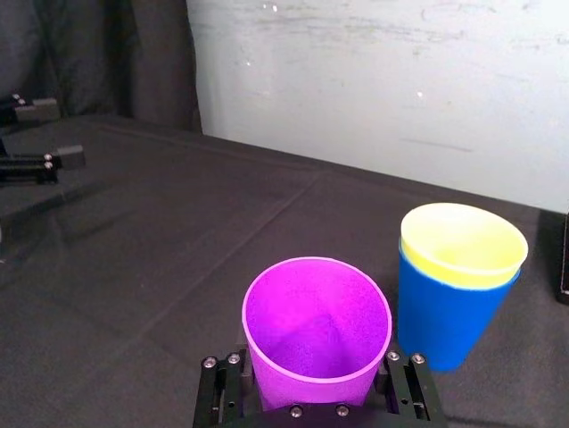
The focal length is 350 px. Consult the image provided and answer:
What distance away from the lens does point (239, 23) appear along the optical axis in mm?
786

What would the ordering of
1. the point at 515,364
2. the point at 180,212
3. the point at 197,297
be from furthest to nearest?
the point at 180,212
the point at 197,297
the point at 515,364

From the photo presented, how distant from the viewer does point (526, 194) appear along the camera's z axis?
0.610 m

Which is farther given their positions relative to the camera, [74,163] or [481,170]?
[481,170]

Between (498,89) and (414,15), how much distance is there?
185mm

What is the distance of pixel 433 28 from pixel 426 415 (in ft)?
2.029

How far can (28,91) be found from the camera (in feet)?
2.150

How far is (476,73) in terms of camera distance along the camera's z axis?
0.571m

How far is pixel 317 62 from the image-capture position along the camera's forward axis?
0.723 metres

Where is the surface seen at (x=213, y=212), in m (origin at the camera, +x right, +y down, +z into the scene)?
(-0.080, -0.002, 0.399)

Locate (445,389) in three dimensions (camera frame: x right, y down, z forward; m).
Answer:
(0.099, 0.108, 0.212)

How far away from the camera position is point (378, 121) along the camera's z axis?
2.311 ft

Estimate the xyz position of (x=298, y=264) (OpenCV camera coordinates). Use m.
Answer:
(0.006, 0.024, 0.166)

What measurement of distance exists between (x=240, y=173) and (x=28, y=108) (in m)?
0.239

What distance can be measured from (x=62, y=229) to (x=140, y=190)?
3.97 inches

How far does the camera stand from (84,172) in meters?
0.503

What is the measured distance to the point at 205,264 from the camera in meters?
0.322

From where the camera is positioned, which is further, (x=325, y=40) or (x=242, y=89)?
(x=242, y=89)

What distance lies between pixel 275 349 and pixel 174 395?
0.085 meters

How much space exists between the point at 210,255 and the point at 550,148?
0.568m

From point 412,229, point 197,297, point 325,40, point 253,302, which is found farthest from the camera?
point 325,40

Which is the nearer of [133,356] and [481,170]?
[133,356]

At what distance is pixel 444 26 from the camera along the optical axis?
0.568 meters
